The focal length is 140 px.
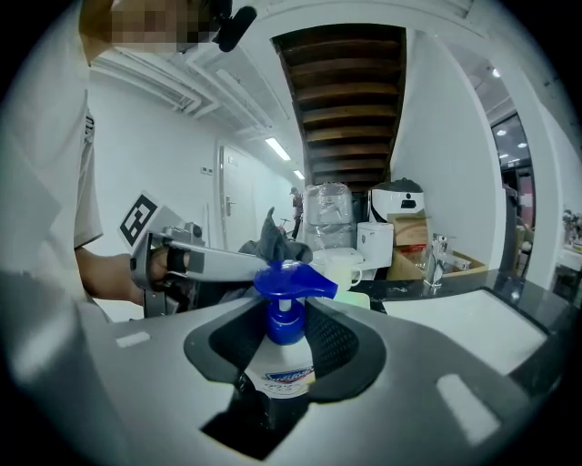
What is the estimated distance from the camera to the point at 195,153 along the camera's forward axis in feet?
4.85

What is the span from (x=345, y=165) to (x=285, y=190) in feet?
8.82

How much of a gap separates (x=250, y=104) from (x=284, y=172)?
2906mm

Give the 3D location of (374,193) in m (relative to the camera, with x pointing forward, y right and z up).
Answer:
(1.260, 0.875, 0.377)

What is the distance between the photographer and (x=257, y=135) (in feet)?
7.39

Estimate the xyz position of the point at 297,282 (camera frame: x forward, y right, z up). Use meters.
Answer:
(0.088, 0.006, -0.035)

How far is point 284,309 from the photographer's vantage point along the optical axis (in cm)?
9.0

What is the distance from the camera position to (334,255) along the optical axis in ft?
3.44

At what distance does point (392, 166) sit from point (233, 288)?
2.52 m

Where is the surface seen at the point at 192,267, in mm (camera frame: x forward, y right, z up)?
(107, -87, -34)

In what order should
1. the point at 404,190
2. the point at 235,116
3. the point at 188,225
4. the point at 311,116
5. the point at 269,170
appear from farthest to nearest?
1. the point at 269,170
2. the point at 235,116
3. the point at 311,116
4. the point at 404,190
5. the point at 188,225

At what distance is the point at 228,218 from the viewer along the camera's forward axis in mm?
2097

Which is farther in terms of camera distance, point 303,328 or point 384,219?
point 384,219

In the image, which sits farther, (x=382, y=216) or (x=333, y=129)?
(x=333, y=129)

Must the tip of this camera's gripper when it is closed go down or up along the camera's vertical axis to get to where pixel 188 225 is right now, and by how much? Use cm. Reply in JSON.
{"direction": "up", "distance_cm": 6.0}

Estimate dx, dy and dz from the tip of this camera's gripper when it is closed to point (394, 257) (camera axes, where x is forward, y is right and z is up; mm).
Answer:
(780, 804, -153)

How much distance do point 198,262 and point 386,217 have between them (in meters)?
1.40

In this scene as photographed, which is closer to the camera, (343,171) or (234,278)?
(234,278)

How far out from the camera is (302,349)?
200mm

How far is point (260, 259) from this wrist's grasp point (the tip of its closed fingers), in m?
0.04

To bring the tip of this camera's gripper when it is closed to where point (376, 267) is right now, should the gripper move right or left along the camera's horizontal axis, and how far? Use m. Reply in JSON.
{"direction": "right", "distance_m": 0.670}

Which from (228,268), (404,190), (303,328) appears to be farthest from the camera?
(404,190)

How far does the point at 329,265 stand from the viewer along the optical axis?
402mm

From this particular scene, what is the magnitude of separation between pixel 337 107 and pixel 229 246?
243.9cm

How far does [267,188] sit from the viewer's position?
131.40 inches

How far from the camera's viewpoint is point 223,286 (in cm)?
13.1

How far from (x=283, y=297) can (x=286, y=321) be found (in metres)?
0.02
